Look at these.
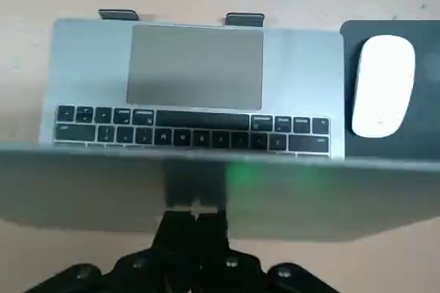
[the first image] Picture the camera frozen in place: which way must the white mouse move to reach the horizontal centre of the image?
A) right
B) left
B)
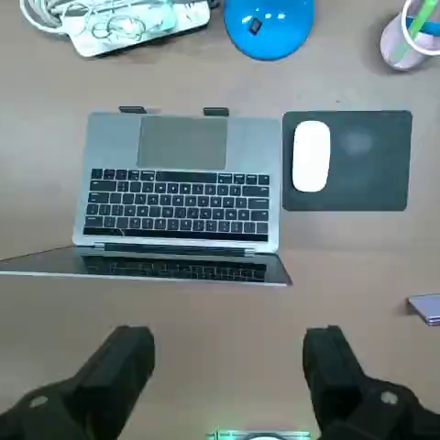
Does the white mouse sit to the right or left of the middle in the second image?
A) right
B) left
A)
